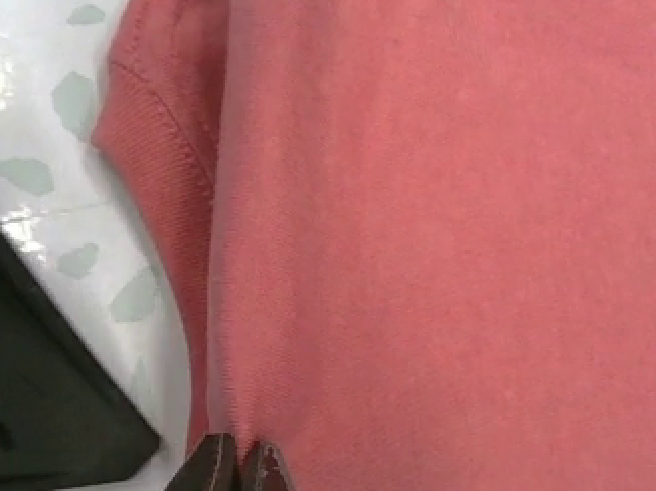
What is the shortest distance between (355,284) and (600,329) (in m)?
0.060

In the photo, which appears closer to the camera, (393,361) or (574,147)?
(393,361)

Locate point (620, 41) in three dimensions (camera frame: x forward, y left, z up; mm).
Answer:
(209, -74, 51)

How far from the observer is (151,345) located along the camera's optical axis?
7.22 inches

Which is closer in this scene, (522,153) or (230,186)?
(230,186)

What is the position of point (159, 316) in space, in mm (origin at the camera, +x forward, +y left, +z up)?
(185, 40, -17)

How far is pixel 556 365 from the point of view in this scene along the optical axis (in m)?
0.183

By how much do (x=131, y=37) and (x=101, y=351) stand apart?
0.242 feet

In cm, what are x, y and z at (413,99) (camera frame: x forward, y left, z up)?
(19.3, -2.0, 3.4)

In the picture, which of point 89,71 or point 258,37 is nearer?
point 258,37

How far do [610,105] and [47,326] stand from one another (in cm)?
14.7

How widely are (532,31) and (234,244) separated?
100 mm

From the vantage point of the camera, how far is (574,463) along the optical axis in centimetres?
17.8

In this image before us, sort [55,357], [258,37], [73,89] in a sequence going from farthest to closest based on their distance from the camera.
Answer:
[73,89] > [258,37] > [55,357]

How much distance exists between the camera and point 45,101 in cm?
18.8

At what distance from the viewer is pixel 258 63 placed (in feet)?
0.548

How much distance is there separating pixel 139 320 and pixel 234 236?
0.041 meters

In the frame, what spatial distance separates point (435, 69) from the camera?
0.642 feet

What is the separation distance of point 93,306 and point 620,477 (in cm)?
12.9

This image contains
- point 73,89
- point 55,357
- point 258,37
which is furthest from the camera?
point 73,89

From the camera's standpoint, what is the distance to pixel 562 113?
0.661ft

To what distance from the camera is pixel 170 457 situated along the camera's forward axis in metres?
0.179

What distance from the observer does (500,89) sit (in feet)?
0.655
